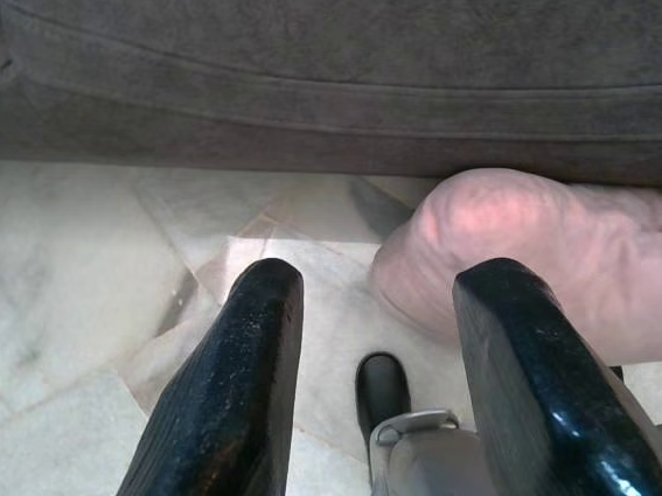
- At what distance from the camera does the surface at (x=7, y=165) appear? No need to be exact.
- The camera is separated from the surface at (x=7, y=165) by 71cm.
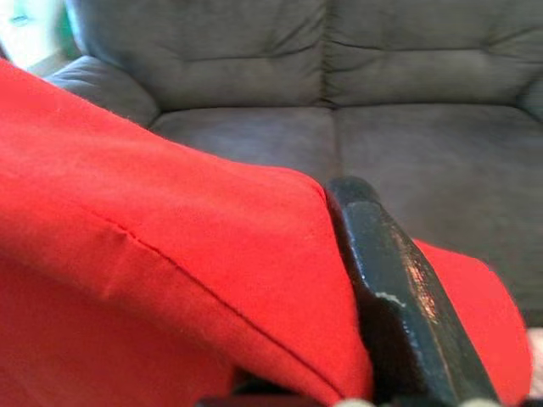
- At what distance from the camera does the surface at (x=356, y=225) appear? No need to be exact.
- The camera is separated from the surface at (x=356, y=225) by 6cm.
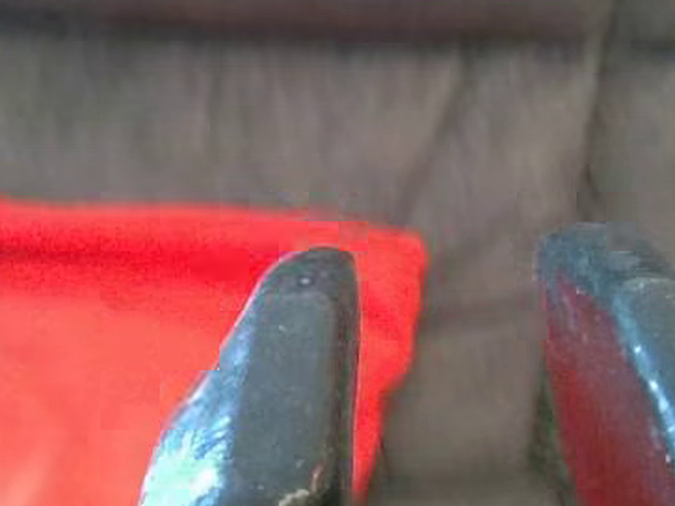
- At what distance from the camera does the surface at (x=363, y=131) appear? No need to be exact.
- The camera is separated from the surface at (x=363, y=131) by 50cm.
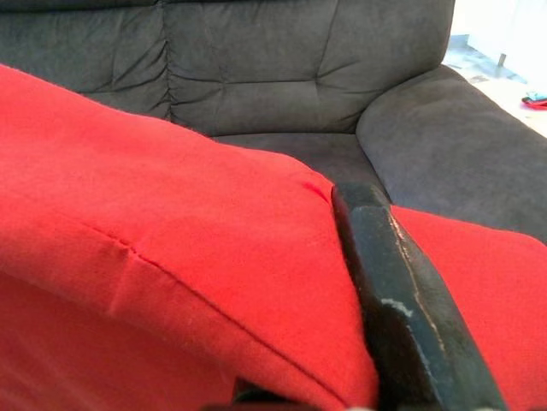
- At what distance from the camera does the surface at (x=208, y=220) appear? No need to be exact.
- The camera is separated from the surface at (x=208, y=220) by 6cm.
